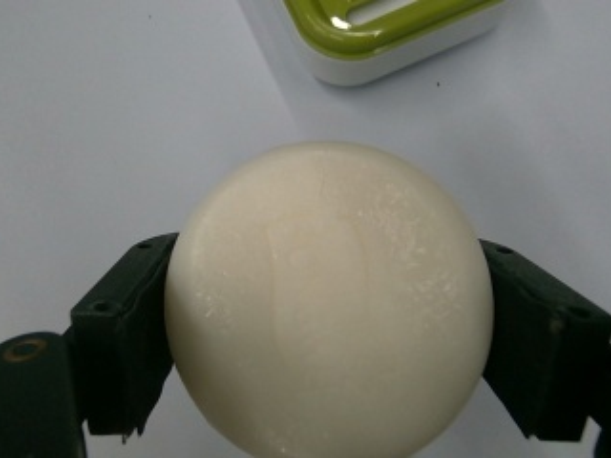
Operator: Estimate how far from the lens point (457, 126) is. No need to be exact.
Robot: The depth is 0.18 meters.
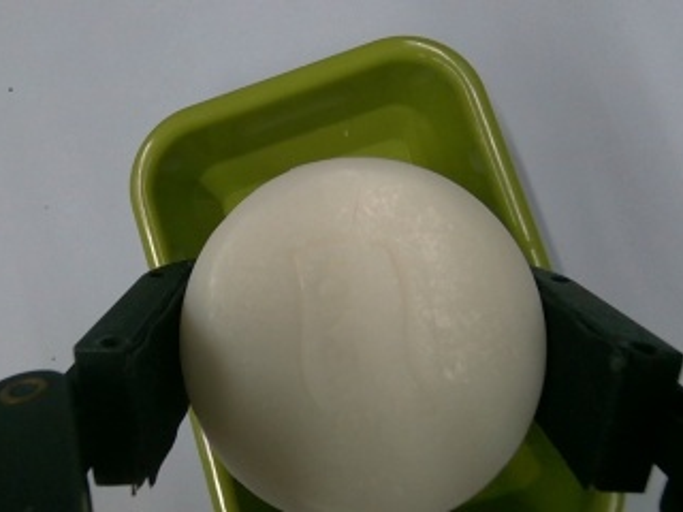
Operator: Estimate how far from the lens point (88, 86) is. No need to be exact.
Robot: The depth is 0.16 meters.
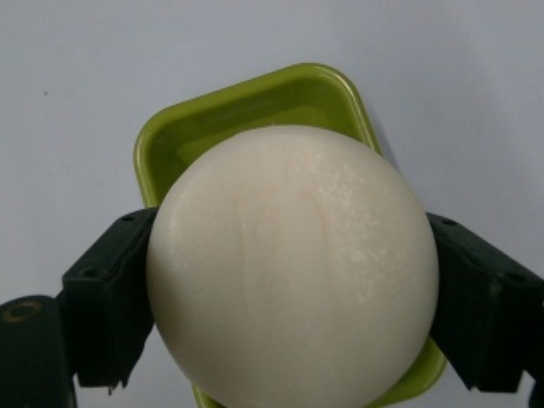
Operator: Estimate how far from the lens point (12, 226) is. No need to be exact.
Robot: The depth is 0.18 meters.
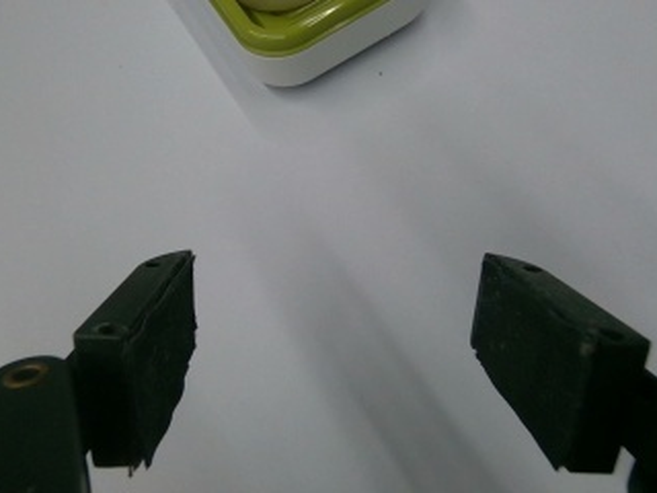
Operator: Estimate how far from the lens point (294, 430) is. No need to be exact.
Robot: The depth is 0.16 meters.
